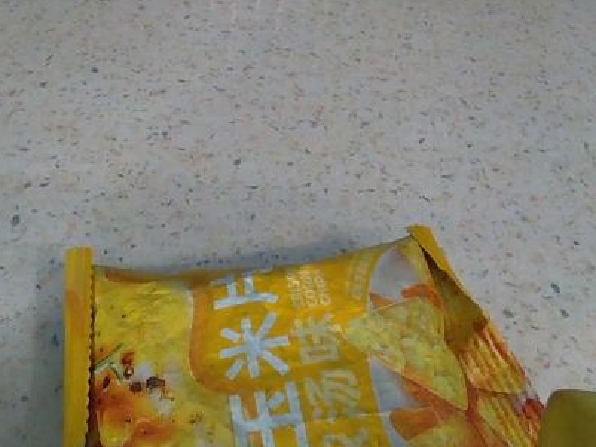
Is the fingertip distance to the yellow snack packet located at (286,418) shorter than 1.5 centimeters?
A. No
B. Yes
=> A
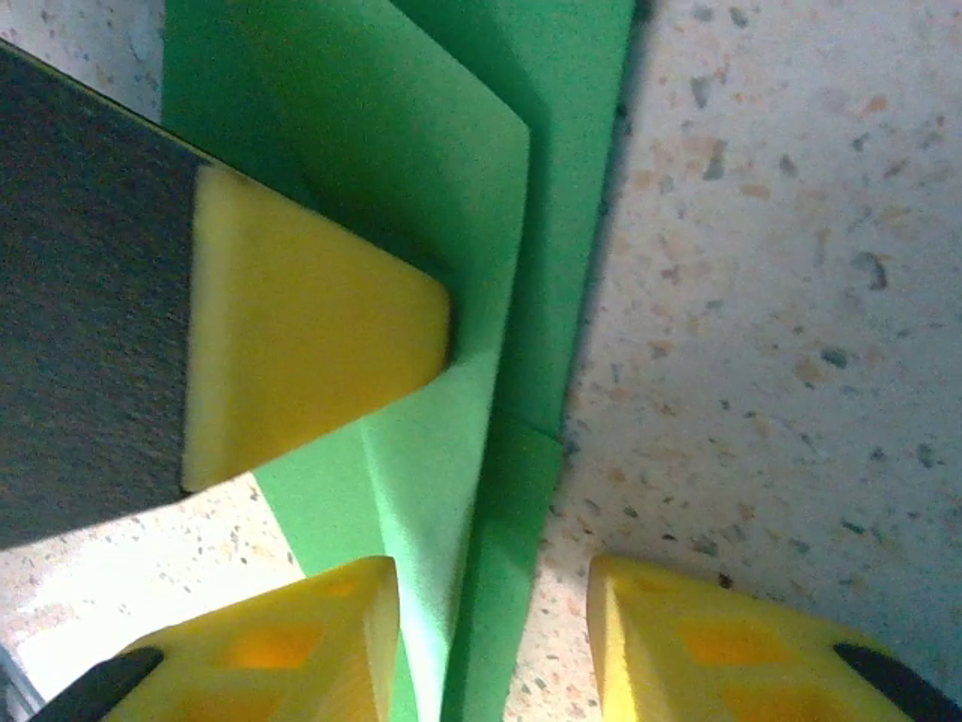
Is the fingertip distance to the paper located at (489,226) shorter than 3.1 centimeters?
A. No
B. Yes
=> A
